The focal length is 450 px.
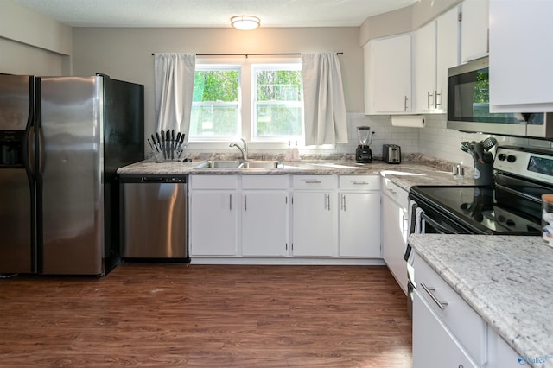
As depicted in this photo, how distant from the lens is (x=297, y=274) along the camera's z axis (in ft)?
12.7

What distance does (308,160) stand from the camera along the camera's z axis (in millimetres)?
4676

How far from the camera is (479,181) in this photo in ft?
9.18

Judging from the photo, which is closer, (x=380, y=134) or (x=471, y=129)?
(x=471, y=129)

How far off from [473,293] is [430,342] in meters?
0.38

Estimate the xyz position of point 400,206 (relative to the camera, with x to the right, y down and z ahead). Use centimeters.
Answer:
(92, 16, 332)

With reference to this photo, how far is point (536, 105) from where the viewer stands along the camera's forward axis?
1.46m

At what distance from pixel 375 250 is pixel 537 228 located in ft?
7.32

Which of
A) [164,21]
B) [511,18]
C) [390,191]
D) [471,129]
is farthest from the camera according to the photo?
[164,21]

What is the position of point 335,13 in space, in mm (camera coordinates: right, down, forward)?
(539, -1553, 4059)

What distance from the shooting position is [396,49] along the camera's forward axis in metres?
3.98

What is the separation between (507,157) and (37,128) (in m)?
3.40

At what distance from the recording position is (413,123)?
3973 mm

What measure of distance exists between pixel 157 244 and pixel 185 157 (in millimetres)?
1094

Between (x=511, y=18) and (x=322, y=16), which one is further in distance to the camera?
(x=322, y=16)

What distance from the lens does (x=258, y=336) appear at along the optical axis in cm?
272

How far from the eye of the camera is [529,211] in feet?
7.10

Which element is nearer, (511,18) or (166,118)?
(511,18)

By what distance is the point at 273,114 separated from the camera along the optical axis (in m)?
4.73

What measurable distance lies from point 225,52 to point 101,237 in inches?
87.9

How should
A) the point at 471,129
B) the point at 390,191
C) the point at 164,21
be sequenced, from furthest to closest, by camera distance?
the point at 164,21
the point at 390,191
the point at 471,129

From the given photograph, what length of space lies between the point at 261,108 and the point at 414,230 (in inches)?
99.1

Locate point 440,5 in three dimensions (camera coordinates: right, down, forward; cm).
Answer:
(120, -130, 326)
